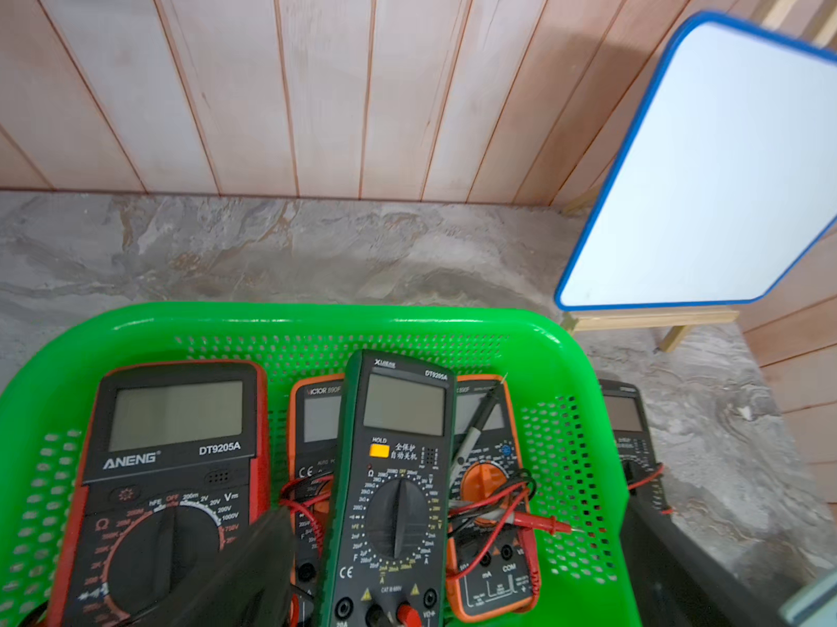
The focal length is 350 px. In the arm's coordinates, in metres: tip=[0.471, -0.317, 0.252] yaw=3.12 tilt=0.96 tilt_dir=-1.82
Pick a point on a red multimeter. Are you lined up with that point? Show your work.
Red multimeter: at (170, 462)
Spot straight below the gripper: (386, 512)
Error right in the image ≈ -0.122 m
Error up in the image ≈ 0.024 m
Image right, in the arm's axes = (cos(yaw), sin(yaw)) = (cos(3.12), sin(3.12)) = (-1.000, 0.022)
Image up, in the arm's axes = (-sin(yaw), cos(yaw)) = (-0.022, -1.000)
Move = error right · image right + error up · image up = -0.122 · (-1.000, 0.022) + 0.024 · (-0.022, -1.000) = (0.121, -0.027) m
Target = tip + move = (0.471, -0.317) + (0.121, -0.027) = (0.592, -0.344) m
Length of the move = √(0.121² + (-0.027)²) = 0.124 m
Lined up (within 0.02 m)? 0.124 ≥ 0.02, so no
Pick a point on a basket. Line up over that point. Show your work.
Basket: at (290, 320)
Spot straight below the gripper: (386, 512)
Error right in the image ≈ -0.075 m
Error up in the image ≈ 0.109 m
Image right, in the arm's axes = (cos(yaw), sin(yaw)) = (cos(3.12), sin(3.12)) = (-1.000, 0.022)
Image up, in the arm's axes = (-sin(yaw), cos(yaw)) = (-0.022, -1.000)
Move = error right · image right + error up · image up = -0.075 · (-1.000, 0.022) + 0.109 · (-0.022, -1.000) = (0.073, -0.111) m
Target = tip + move = (0.471, -0.317) + (0.073, -0.111) = (0.544, -0.428) m
Length of the move = √(0.073² + (-0.111)²) = 0.133 m
Lined up before the move (within 0.02 m)? 0.133 ≥ 0.02, so no
